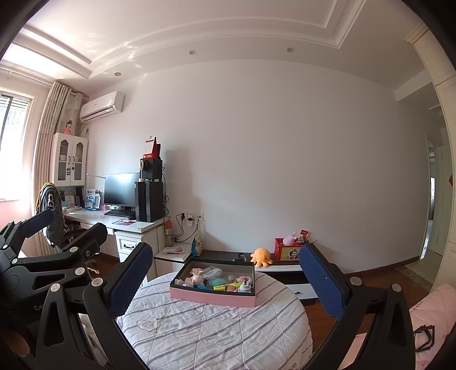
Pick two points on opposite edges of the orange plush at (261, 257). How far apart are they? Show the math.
Physical span ≈ 16.9 cm
Edge pixels: (251, 257), (271, 257)
Span in pixels = 271 − 251 = 20 px
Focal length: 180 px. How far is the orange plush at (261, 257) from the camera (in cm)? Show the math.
Distance from the camera = focal length × physical span / span in pixels = 180 × 16.9 / 20 = 152.1 cm
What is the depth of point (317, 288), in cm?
8.5
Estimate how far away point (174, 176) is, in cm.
176.5
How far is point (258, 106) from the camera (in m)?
1.640
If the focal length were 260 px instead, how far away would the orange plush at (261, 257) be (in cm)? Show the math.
Distance from the camera = focal length × physical span / span in pixels = 260 × 16.9 / 20 = 219.7 cm
